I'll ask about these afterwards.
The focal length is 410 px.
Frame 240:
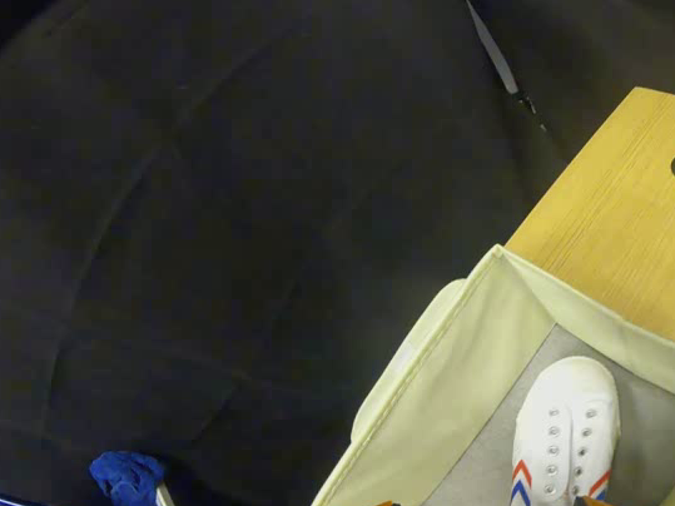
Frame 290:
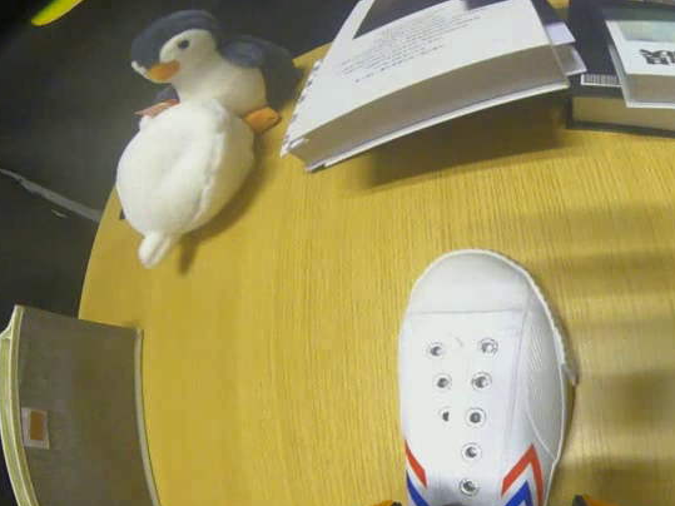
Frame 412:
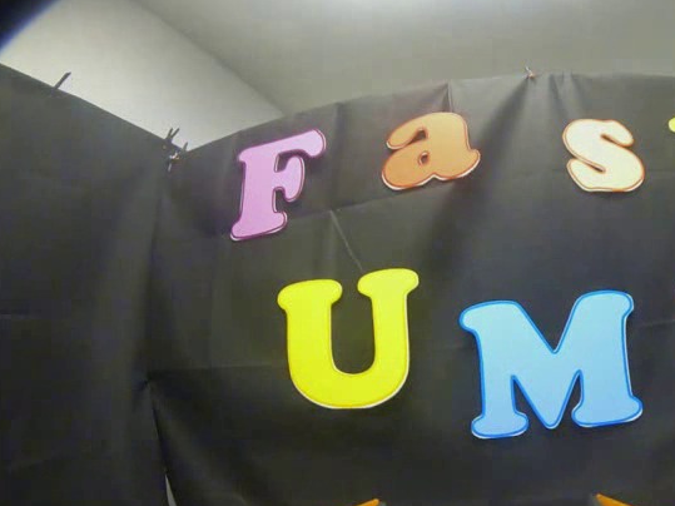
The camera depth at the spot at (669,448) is 468 millimeters.
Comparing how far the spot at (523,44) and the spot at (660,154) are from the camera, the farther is the spot at (523,44).
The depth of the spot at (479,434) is 637 millimeters.
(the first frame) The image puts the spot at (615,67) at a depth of 465 millimeters.
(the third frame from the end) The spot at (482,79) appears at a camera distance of 698 millimeters.
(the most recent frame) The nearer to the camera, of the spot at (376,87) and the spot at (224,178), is the spot at (224,178).
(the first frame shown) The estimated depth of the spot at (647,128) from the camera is 384 millimeters.
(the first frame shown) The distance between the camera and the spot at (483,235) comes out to 895 millimeters.
